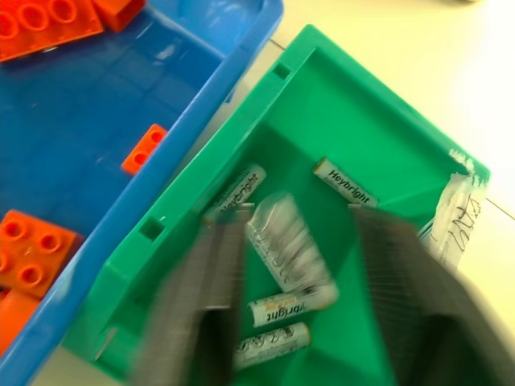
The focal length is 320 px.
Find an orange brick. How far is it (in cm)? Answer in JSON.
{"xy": [36, 247], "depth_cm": 13.9}
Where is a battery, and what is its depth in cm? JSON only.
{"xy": [279, 342], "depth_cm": 17.1}
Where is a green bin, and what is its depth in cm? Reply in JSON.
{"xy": [351, 112], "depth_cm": 16.0}
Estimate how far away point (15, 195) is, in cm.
16.3
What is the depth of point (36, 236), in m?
0.140
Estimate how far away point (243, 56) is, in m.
0.148
